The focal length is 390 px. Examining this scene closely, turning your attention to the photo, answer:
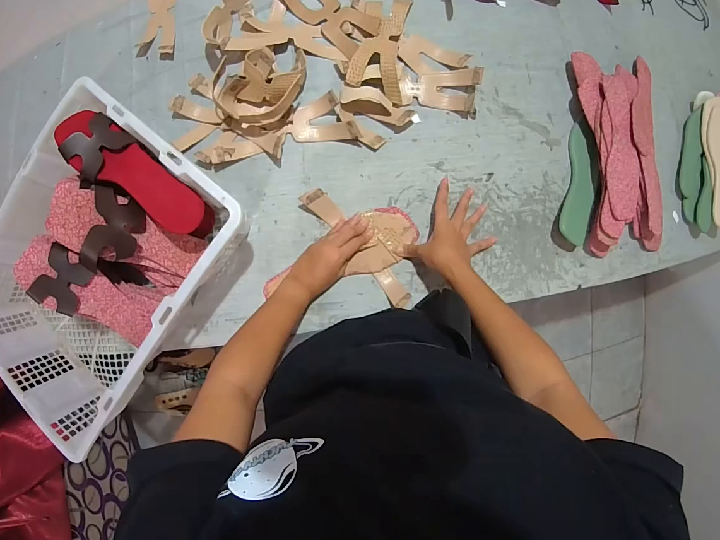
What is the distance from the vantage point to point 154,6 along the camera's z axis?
53.2 cm

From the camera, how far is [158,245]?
0.469 metres

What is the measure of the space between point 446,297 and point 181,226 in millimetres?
312

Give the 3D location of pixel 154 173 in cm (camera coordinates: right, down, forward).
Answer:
(-25.4, -11.8, 42.5)

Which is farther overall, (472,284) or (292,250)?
(292,250)

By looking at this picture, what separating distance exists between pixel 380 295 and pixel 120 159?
1.339 feet

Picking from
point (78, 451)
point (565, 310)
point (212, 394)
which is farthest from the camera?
point (565, 310)

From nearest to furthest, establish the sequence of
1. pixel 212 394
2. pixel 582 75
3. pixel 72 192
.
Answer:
pixel 212 394, pixel 72 192, pixel 582 75

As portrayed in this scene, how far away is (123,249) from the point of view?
426 millimetres

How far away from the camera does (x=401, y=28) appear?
52.4 cm

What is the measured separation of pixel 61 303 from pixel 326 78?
1.691ft

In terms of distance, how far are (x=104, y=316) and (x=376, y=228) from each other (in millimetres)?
413

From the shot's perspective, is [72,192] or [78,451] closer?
[72,192]

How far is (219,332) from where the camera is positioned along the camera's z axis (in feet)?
1.879

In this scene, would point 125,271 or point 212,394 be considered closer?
point 212,394

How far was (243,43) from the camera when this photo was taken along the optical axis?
519 millimetres

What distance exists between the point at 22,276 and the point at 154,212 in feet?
0.694

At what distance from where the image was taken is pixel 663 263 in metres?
0.585

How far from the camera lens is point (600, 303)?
133.3cm

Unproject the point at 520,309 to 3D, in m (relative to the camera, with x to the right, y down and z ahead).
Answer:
(0.606, 0.154, 1.373)

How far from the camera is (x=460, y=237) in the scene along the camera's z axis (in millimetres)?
529

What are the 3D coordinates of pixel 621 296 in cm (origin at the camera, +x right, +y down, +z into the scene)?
(107.9, 12.4, 133.5)

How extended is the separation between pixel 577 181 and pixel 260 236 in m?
0.520
